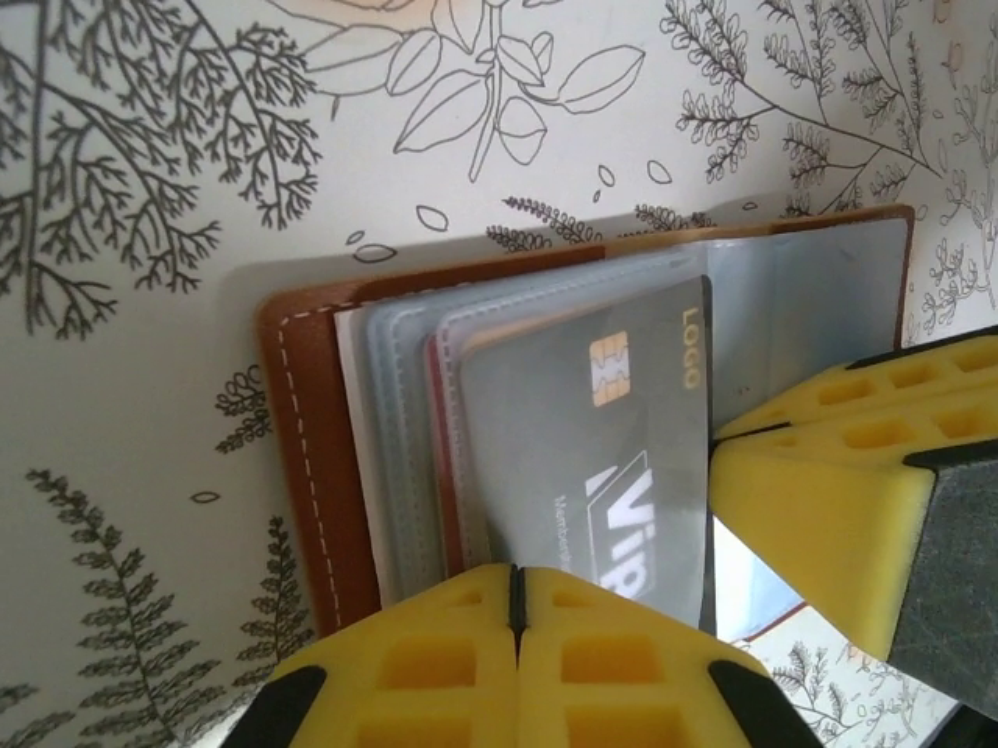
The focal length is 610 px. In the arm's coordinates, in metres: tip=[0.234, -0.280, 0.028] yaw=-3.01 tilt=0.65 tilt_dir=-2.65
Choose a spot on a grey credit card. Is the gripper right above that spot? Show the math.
Grey credit card: pixel (585, 452)
Going straight down, the gripper lands at: (465, 557)
Offset right in the image ~ 0.016 m
Offset up in the image ~ 0.019 m
Image right, in the arm's axes = (cos(yaw), sin(yaw)) = (cos(-3.01), sin(-3.01)) = (-0.991, -0.131)
Image up, in the arm's axes = (-sin(yaw), cos(yaw)) = (0.131, -0.991)
Move = offset right * image right + offset up * image up = 0.016 * (-0.991, -0.131) + 0.019 * (0.131, -0.991) = (-0.013, -0.021) m
Target = tip + move = (0.234, -0.280) + (-0.013, -0.021) = (0.221, -0.301) m
Distance to move = sqrt((-0.013)**2 + (-0.021)**2) = 0.025 m
Lined up (within 0.02 m)? 0.025 >= 0.02, so no
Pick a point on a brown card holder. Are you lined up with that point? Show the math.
Brown card holder: pixel (297, 452)
Going straight down, the gripper lands at: (465, 557)
Offset right in the image ~ -0.028 m
Offset up in the image ~ 0.027 m
Image right, in the arm's axes = (cos(yaw), sin(yaw)) = (cos(-3.01), sin(-3.01)) = (-0.991, -0.131)
Image up, in the arm's axes = (-sin(yaw), cos(yaw)) = (0.131, -0.991)
Move = offset right * image right + offset up * image up = -0.028 * (-0.991, -0.131) + 0.027 * (0.131, -0.991) = (0.031, -0.023) m
Target = tip + move = (0.234, -0.280) + (0.031, -0.023) = (0.265, -0.303) m
Distance to move = sqrt(0.031**2 + (-0.023)**2) = 0.039 m
Lined up (within 0.02 m)? 0.039 >= 0.02, so no
